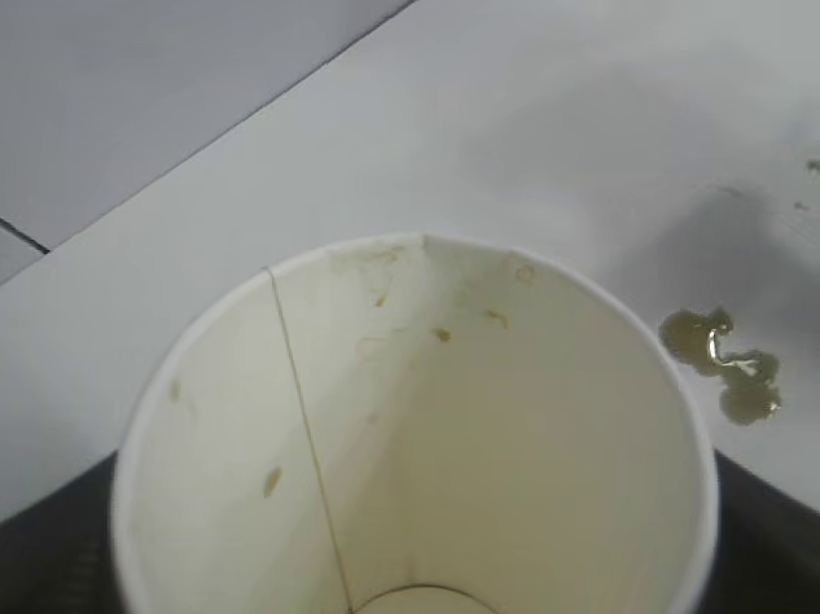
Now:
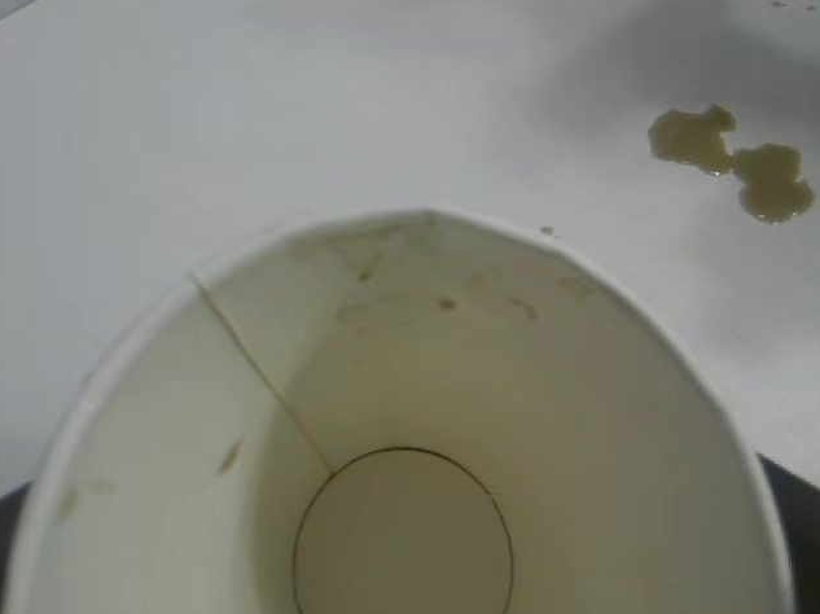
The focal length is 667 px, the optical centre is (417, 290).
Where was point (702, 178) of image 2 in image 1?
[694, 377]
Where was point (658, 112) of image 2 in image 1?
[671, 310]
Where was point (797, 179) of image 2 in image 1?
[771, 385]
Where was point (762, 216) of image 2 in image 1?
[733, 419]
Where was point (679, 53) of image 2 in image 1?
[699, 252]
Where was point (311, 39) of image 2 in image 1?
[398, 213]
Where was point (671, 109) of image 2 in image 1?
[682, 309]
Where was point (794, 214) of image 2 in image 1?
[758, 419]
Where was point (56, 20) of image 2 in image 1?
[200, 179]
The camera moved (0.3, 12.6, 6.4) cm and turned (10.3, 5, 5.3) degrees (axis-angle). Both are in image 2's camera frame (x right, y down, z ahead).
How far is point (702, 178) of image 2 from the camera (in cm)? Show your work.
Same point in image 1: (694, 377)
Lens distortion: small
Corrected for the turn = (694, 377) rotated by (-10.3, -5, -5.3) degrees = (649, 474)
Disparity in y = 474 - 178 = 296 px
Pixels from centre = 474 - 290 = 184 px
Depth = (focal length · move down - pixels from centre · move ahead) / disparity = (667 · 12.6 - 184 · 6.4) / 296 = (8404.2 - 1177.6) / 296 = 7226.6 / 296 = 24.4 cm
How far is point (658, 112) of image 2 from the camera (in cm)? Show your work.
Same point in image 1: (671, 310)
Lens distortion: small
Corrected for the turn = (671, 310) rotated by (-10.3, -5, -5.3) degrees = (617, 409)
Disparity in y = 409 - 112 = 297 px
Pixels from centre = 409 - 290 = 119 px
Depth = (focal length · move down - pixels from centre · move ahead) / disparity = (667 · 12.6 - 119 · 6.4) / 297 = (8404.2 - 761.6) / 297 = 7642.6 / 297 = 25.7 cm
